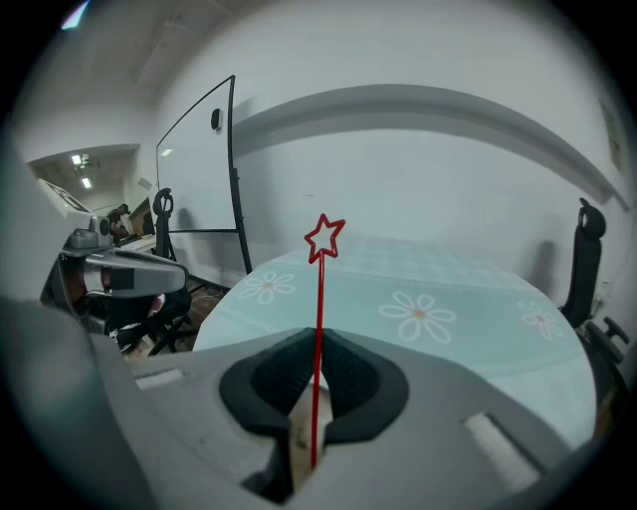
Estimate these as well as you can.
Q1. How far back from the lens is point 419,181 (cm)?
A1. 62 cm

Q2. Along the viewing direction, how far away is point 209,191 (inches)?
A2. 29 in

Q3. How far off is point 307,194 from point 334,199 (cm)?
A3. 17 cm

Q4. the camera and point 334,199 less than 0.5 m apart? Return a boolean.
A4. False

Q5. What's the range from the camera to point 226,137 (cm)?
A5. 57 cm

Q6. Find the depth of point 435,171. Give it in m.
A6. 0.58 m

